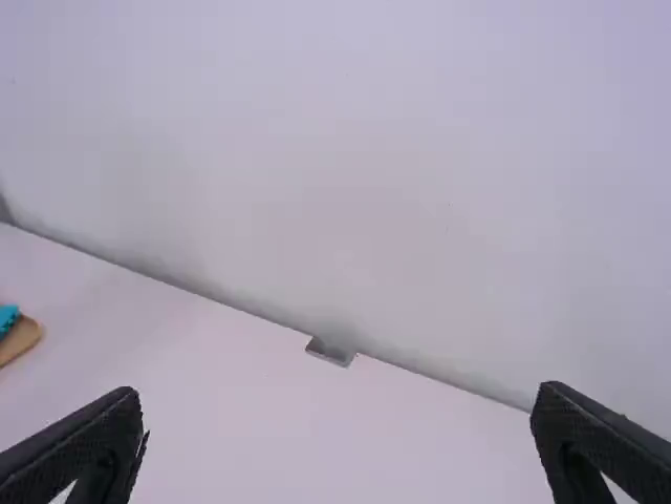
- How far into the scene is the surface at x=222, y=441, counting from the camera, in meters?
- 0.445 meters
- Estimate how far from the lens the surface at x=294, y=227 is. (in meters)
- 0.534 meters
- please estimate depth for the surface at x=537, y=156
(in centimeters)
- 37.3 centimeters
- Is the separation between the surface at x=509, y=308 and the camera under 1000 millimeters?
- yes
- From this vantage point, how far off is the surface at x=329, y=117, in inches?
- 17.3 inches
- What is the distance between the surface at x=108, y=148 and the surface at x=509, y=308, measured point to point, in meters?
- 0.599 meters
